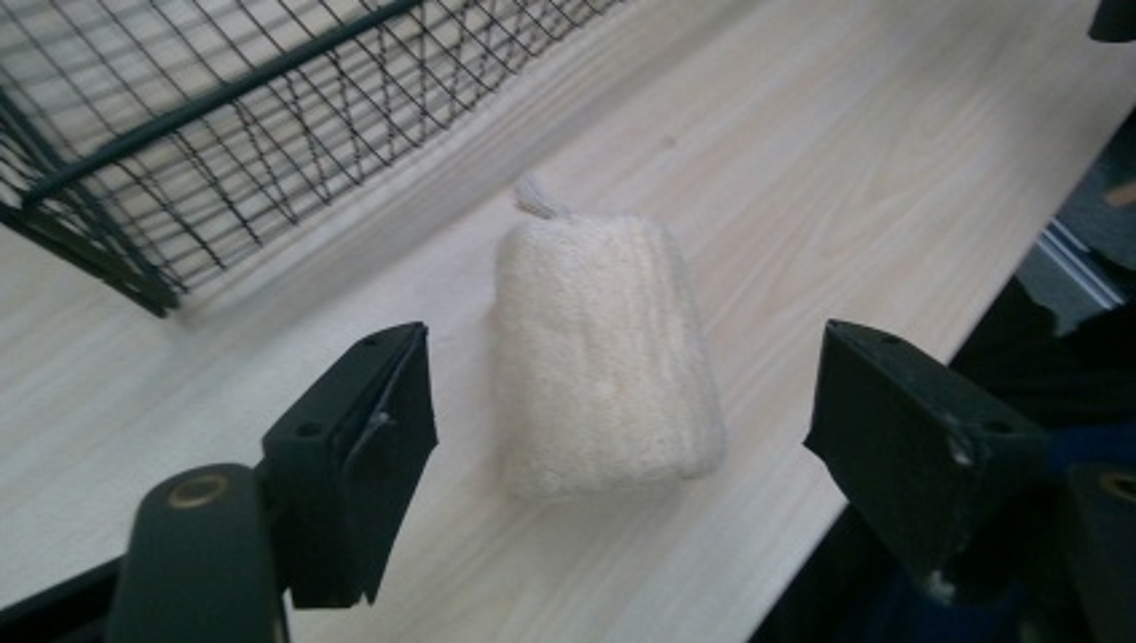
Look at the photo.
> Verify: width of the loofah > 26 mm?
Yes.
